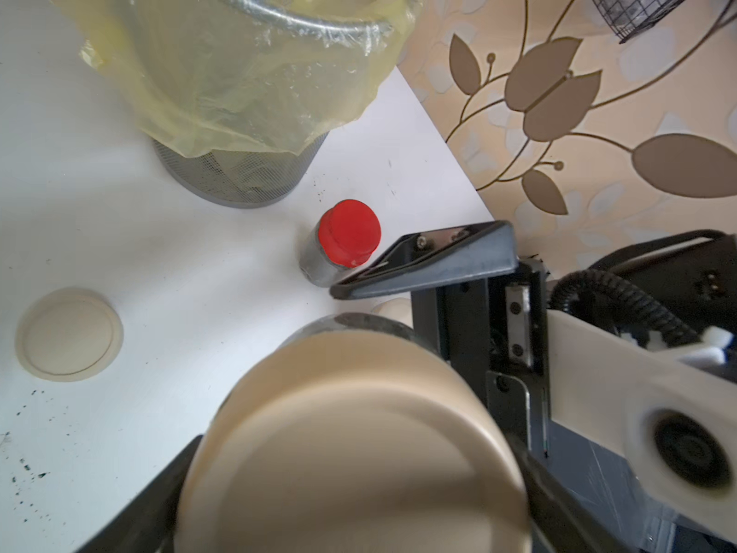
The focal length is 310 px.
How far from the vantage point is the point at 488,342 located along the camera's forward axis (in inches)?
6.43

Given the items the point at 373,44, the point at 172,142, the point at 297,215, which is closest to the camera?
the point at 373,44

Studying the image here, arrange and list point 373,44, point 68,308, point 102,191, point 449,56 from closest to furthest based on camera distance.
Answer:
point 373,44 < point 68,308 < point 102,191 < point 449,56

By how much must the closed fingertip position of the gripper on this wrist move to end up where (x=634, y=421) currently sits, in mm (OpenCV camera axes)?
(99, -2, 19)

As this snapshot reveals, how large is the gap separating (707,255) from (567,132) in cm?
53.3

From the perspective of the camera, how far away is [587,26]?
1.619 feet

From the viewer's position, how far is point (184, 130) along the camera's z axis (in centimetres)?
23.5

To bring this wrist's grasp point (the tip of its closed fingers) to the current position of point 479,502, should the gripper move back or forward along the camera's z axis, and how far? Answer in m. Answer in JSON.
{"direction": "back", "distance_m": 0.026}

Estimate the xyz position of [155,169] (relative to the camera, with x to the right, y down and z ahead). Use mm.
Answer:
(-272, -128, 381)

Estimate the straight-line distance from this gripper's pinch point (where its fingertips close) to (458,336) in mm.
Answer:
99

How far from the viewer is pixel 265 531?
0.064 m

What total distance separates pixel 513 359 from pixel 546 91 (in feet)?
1.919

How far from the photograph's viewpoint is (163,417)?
0.320 meters

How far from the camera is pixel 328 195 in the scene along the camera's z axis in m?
0.492

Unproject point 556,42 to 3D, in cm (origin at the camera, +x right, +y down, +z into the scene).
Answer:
(31.0, -36.3, 52.6)

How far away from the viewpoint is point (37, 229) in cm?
31.1

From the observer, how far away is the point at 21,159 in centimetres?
32.1

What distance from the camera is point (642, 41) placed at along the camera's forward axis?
1.514 feet

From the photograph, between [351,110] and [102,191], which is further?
[102,191]

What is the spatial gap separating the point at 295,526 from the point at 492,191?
2.465 ft

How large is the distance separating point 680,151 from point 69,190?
2.699 feet

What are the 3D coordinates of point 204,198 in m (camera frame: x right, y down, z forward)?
(-0.216, -0.096, 0.397)

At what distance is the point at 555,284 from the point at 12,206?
498mm

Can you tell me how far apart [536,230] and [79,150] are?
2.570ft

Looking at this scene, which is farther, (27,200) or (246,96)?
(27,200)

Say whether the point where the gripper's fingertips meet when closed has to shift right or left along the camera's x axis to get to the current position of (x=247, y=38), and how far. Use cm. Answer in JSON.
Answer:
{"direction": "left", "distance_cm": 7.0}

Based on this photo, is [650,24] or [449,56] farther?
[449,56]
